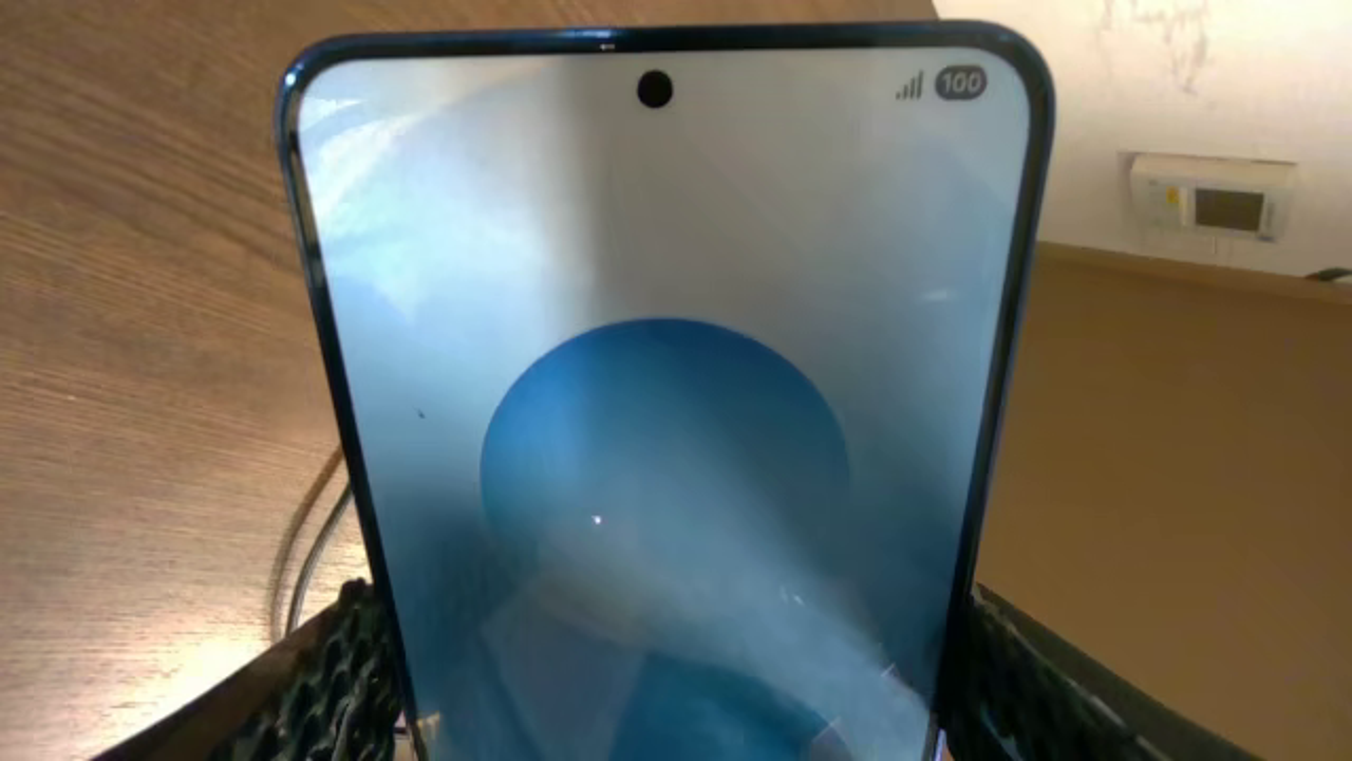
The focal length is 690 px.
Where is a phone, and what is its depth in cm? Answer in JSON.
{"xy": [664, 233], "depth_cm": 7.4}
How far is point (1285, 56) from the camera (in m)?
0.49
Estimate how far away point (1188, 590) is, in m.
0.72
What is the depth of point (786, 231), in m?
0.07
